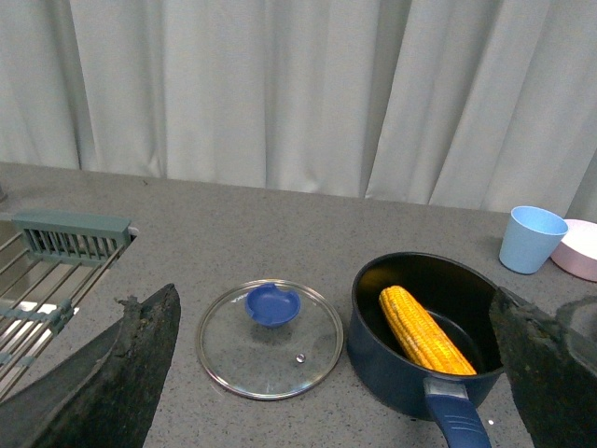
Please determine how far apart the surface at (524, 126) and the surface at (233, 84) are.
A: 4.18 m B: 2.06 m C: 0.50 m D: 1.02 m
C
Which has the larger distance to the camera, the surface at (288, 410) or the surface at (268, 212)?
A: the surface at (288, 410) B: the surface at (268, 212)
B
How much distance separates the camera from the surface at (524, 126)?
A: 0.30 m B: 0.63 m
B
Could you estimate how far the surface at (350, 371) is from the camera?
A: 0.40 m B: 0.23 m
A
